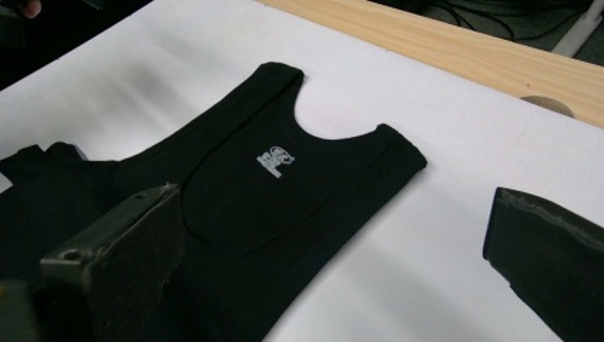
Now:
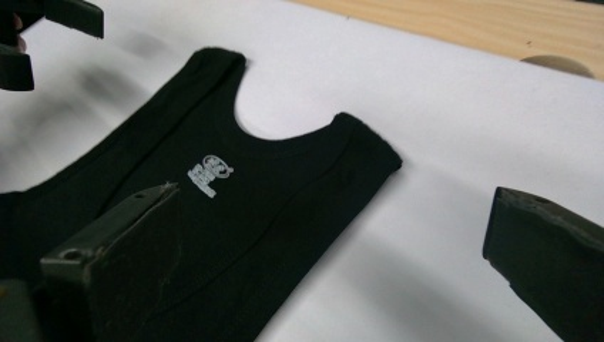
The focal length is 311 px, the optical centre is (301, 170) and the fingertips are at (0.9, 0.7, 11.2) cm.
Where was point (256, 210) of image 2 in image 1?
[313, 189]
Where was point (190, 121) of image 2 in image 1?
[258, 119]
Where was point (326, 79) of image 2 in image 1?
[370, 96]
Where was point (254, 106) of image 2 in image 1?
[310, 111]
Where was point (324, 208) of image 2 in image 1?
[366, 192]
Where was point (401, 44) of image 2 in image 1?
[429, 76]
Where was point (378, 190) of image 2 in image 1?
[407, 182]
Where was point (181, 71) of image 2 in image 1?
[249, 79]
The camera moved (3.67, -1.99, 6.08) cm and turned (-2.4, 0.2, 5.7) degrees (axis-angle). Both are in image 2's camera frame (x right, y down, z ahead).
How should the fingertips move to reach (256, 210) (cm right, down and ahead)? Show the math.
Match in image 1: (313, 189)
Lens distortion: small
Without the rotation = (313, 189) rotated by (2.4, -0.2, -5.7) degrees = (313, 175)
Parallax in x = 313 − 256 = 57 px
Pixels from centre = 313 − 301 = 12 px
Depth = (focal length × move right − pixels from centre × move ahead) ÷ parallax = (311 × 3.67 − 12 × 6.08) ÷ 57 = (1141.37 − 72.96) ÷ 57 = 1068.41 ÷ 57 = 18.7 cm
Right of the camera = (x − centre x) × depth ÷ focal length = (256 − 301) × 18.7 ÷ 311 = -2.7 cm
Down from the camera = (y − centre y) × depth ÷ focal length = (210 − 170) × 18.7 ÷ 311 = 2.4 cm
Offset = (right, down, depth) − fingertips = (-2.7, 2.4, 18.7) − (0.9, 0.7, 11.2) = (-3.6, 1.7, 7.5) cm
Between the fingers? no
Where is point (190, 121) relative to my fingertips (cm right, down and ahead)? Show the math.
Match in image 1: (258, 119)
Lens distortion: small
Without the rotation = (258, 119) rotated by (2.4, -0.2, -5.7) degrees = (251, 110)
Parallax in x = 251 − 190 = 61 px
Pixels from centre = 251 − 301 = -50 px
Depth = (focal length × move right − pixels from centre × move ahead) ÷ parallax = (311 × 3.67 − (-50) × 6.08) ÷ 61 = (1141.37 − (-304)) ÷ 61 = 1445.37 ÷ 61 = 23.7 cm
Right of the camera = (x − centre x) × depth ÷ focal length = (190 − 301) × 23.7 ÷ 311 = -8.5 cm
Down from the camera = (y − centre y) × depth ÷ focal length = (121 − 170) × 23.7 ÷ 311 = -3.7 cm
Offset = (right, down, depth) − fingertips = (-8.5, -3.7, 23.7) − (0.9, 0.7, 11.2) = (-9.4, -4.4, 12.5) cm
Between the fingers? no
